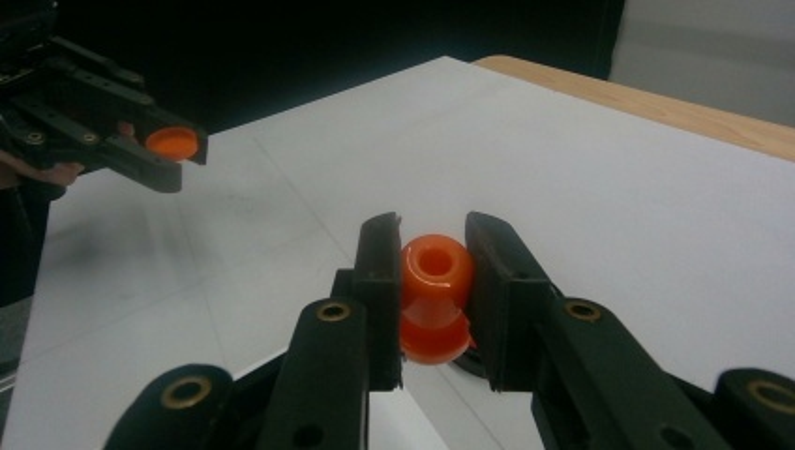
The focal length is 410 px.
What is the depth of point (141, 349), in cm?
23.5
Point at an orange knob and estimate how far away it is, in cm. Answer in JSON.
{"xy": [437, 267], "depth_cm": 8.5}
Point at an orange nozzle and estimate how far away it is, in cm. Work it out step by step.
Position in the image: (173, 141)
Opposite edges: (147, 143), (197, 143)
Apparent span = 197 − 147 = 50 px
True span ≈ 2.7 cm
Depth = focal length × true span / apparent span = 410 × 2.7 / 50 = 22.1 cm
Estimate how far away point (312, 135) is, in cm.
43.0
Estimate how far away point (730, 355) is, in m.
0.19
